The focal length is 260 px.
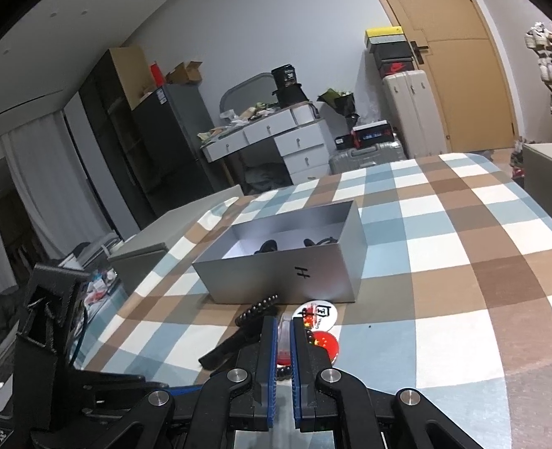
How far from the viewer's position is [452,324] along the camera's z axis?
149 mm

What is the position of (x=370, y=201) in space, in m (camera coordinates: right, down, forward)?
(0.161, -0.042, 0.416)

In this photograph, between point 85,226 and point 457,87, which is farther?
point 85,226

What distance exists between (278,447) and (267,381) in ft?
0.34

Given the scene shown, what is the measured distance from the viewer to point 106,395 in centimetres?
12.1

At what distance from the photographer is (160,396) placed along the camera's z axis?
59 mm

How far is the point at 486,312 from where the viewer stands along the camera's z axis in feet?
0.46

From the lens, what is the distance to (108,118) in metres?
2.23

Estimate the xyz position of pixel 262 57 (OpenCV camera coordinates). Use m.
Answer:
(-0.133, -1.505, 1.933)

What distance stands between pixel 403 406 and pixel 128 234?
11.332ft

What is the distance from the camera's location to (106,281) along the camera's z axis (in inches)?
37.03

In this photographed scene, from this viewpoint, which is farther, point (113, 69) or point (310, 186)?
point (113, 69)

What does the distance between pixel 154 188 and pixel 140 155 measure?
1.311ft

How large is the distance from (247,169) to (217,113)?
0.68 metres

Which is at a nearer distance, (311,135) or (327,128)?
(311,135)

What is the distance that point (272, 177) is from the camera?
2.14 metres

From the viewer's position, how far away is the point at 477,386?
96 millimetres

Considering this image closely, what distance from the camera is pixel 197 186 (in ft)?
7.20

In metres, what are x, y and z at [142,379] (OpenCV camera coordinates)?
(-0.113, 0.123, 0.163)

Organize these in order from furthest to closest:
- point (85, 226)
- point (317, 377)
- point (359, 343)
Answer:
point (85, 226)
point (359, 343)
point (317, 377)

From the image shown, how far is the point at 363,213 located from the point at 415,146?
1.40 meters

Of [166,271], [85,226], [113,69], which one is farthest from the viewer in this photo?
[85,226]

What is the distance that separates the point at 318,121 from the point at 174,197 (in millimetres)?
1502
